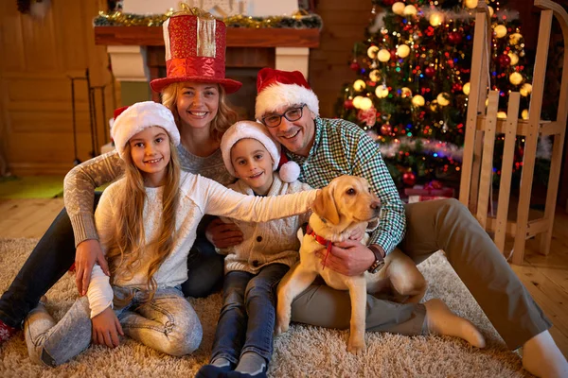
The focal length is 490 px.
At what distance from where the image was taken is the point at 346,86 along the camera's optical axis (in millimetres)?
3643

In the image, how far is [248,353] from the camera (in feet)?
4.66

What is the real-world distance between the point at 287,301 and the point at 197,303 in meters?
0.45

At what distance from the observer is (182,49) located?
1.90 meters

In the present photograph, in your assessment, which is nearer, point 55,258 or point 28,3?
point 55,258

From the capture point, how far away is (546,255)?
8.51 ft

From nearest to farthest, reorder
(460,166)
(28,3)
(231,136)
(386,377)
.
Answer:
(386,377), (231,136), (460,166), (28,3)

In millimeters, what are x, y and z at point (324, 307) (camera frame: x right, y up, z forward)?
(139, -409, 1692)

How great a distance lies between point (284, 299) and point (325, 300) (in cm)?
15

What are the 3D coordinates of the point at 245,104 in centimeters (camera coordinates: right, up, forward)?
(-30, 66, 382)

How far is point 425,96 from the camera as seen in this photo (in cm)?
338

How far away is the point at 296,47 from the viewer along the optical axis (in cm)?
341

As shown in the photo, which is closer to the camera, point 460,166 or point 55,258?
point 55,258

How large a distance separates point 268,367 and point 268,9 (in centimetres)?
274

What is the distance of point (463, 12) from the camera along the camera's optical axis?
10.4 ft

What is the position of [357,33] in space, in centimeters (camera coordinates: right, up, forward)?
(62, 131, 414)

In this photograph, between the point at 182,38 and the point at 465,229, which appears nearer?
the point at 465,229

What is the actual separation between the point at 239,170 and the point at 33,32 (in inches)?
134

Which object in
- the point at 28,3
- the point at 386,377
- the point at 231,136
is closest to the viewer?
the point at 386,377

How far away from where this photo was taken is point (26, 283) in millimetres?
1638

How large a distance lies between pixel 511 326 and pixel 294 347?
2.20 ft

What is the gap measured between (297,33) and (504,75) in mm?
1397

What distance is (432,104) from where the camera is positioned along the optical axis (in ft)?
10.8
